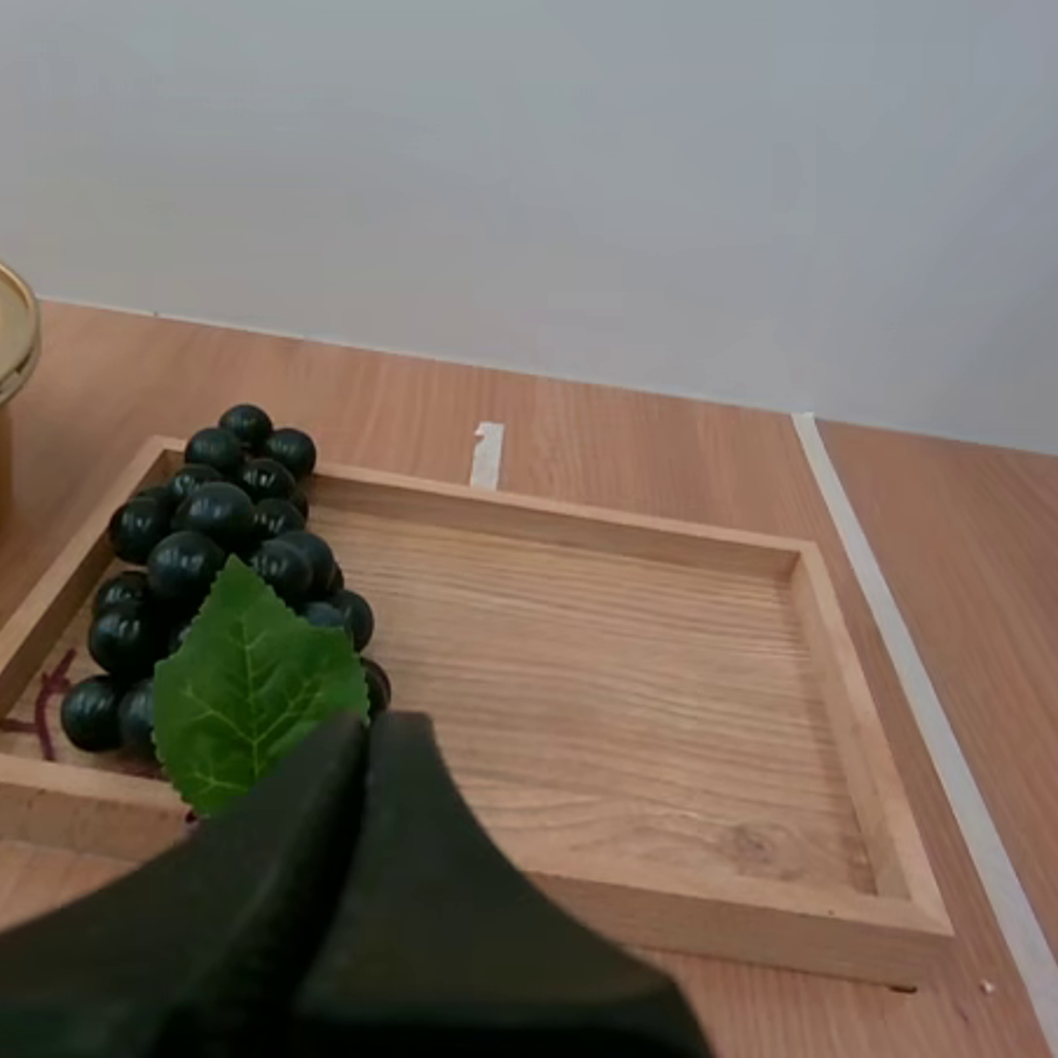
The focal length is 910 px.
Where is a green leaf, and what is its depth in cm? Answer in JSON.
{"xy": [253, 679], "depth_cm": 22.0}
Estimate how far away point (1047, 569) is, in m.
0.40
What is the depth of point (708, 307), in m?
0.46
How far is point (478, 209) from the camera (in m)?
0.44
